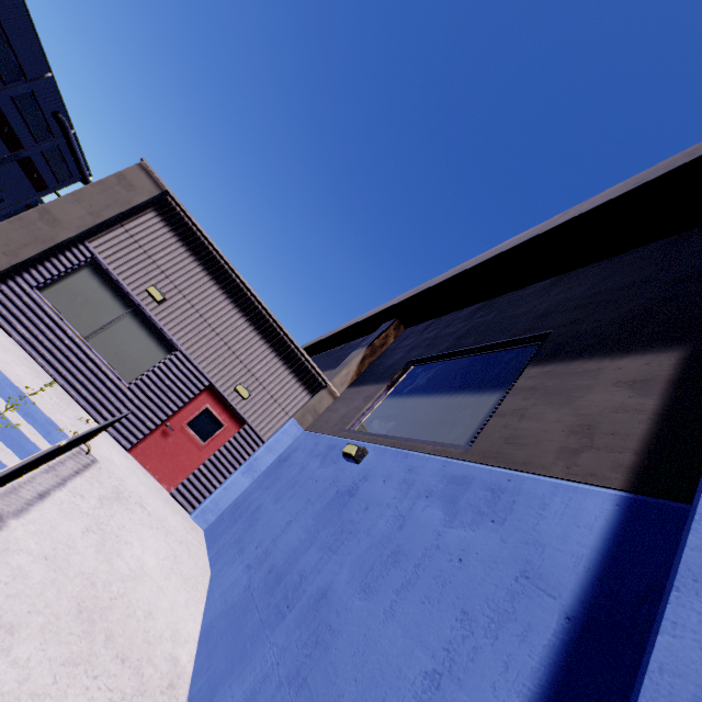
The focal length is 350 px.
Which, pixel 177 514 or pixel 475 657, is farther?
pixel 177 514

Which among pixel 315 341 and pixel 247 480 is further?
pixel 315 341

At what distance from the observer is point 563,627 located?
2.38m

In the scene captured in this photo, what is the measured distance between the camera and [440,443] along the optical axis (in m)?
5.12

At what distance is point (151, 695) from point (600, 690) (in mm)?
4466

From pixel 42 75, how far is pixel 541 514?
5231 cm

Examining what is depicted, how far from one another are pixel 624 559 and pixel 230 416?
902cm

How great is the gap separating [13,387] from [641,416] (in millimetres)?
8642

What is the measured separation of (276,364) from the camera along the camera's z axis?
1045 centimetres

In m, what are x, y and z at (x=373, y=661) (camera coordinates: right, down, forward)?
(0.20, 2.71, 3.06)

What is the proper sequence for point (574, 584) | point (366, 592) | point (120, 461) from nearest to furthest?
point (574, 584)
point (366, 592)
point (120, 461)

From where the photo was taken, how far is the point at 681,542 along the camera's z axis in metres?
1.94

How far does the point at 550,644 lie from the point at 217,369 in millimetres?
9037

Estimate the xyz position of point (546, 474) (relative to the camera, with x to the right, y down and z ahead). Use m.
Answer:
(1.94, 1.22, 3.48)

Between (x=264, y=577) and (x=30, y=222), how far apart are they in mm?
9393

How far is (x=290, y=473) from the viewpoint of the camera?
321 inches

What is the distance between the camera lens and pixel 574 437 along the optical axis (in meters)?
3.63

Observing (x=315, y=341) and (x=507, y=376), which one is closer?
(x=507, y=376)

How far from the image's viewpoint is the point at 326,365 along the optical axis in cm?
1502

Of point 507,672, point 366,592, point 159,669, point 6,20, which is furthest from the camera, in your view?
point 6,20

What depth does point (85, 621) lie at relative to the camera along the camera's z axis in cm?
384

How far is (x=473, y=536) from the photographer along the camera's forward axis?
11.3ft

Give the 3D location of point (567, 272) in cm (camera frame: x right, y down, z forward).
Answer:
(443, -160, 718)
